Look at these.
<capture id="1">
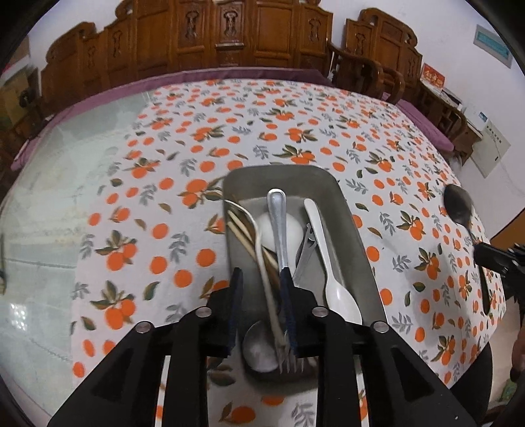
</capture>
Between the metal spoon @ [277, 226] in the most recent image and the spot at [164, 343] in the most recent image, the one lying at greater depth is the metal spoon @ [277, 226] in the most recent image.
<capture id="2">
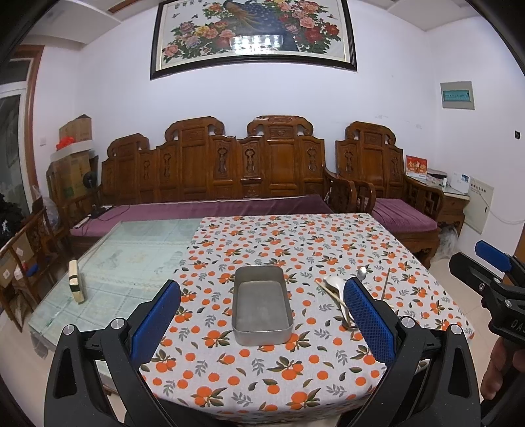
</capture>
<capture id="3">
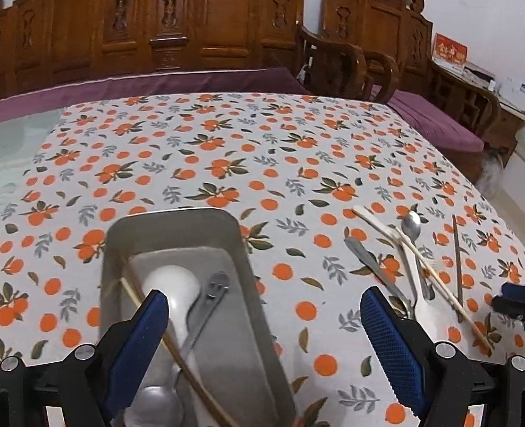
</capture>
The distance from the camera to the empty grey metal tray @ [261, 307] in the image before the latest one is 45.5 centimeters.
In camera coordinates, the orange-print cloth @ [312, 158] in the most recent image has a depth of 46.5 centimeters.
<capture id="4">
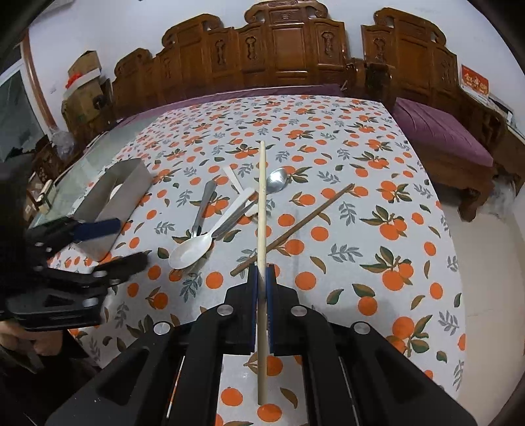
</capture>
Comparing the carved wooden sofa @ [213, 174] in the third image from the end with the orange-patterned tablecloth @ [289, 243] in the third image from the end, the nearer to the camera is the orange-patterned tablecloth.
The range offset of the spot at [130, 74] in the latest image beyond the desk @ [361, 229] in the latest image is 96.4 centimeters.
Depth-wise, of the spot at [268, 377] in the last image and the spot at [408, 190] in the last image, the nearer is the spot at [268, 377] in the last image.
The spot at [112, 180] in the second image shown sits 153.1 centimeters from the camera.
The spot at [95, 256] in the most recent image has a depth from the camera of 24.5 centimeters.
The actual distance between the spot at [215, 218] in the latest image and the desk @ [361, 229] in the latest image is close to 19.1 centimeters.
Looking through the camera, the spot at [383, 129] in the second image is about 140.8 centimeters away.
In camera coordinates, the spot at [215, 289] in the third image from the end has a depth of 51.8 centimeters.
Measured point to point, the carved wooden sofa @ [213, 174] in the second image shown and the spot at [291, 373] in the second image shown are 147.4 centimeters apart.
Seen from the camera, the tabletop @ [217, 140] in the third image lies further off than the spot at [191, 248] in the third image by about 17.6 centimeters.
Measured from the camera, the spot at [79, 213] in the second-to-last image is 31.2 centimeters away.
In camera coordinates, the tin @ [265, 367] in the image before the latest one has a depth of 21.4 centimeters.
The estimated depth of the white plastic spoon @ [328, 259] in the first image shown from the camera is 20.1 centimeters.
